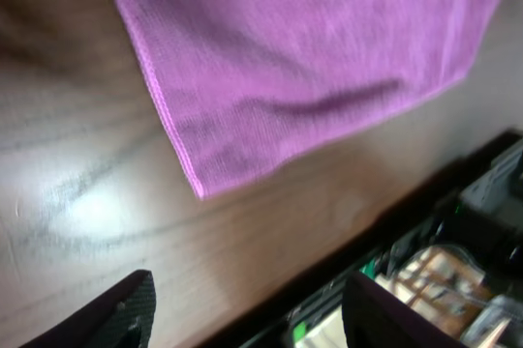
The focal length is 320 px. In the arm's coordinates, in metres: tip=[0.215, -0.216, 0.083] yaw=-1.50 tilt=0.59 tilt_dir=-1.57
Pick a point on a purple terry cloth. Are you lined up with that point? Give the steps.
Purple terry cloth: at (276, 73)
Spot straight below the gripper: (143, 165)
Offset right in the image ~ 0.084 m
Offset up in the image ~ 0.039 m
Image right, in the arm's axes = (cos(yaw), sin(yaw)) = (cos(-1.50), sin(-1.50)) = (0.071, -0.997)
Image up, in the arm's axes = (-sin(yaw), cos(yaw)) = (0.997, 0.071)
Move = offset right * image right + offset up * image up = 0.084 * (0.071, -0.997) + 0.039 * (0.997, 0.071) = (0.045, -0.081) m
Target = tip + move = (0.215, -0.216) + (0.045, -0.081) = (0.260, -0.297) m
Length of the move = sqrt(0.045**2 + (-0.081)**2) = 0.093 m
Lined up (within 0.02 m)? 0.093 >= 0.02, so no
